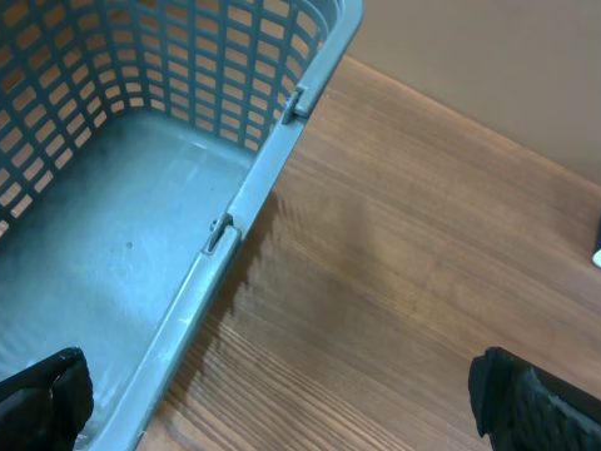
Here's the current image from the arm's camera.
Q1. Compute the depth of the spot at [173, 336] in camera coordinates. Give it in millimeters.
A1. 172 millimeters

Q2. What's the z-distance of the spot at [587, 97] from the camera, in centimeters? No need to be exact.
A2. 58 centimeters

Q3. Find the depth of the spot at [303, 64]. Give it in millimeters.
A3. 378 millimeters

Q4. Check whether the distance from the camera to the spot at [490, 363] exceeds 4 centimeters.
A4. yep

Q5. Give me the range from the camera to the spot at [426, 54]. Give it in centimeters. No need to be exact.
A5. 64 centimeters

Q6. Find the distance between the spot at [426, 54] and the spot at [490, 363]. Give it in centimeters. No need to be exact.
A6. 65 centimeters

